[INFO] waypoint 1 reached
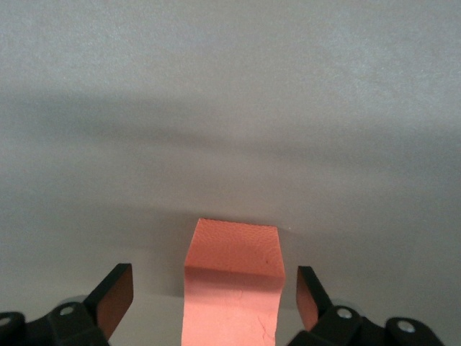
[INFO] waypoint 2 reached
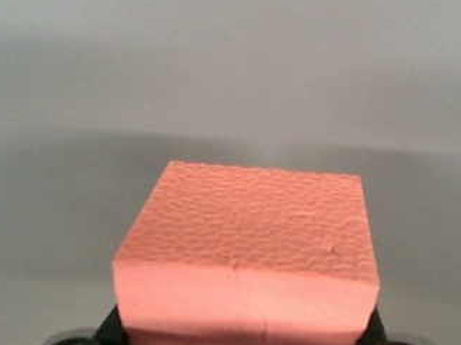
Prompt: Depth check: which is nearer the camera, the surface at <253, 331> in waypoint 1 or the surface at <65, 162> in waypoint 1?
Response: The surface at <253, 331> in waypoint 1

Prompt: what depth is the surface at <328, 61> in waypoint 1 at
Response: ~17.2cm

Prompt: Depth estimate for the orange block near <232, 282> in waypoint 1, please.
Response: ~15.3cm

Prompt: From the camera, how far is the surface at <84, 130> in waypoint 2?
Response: ~27.9cm

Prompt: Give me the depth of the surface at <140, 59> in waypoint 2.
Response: ~26.7cm

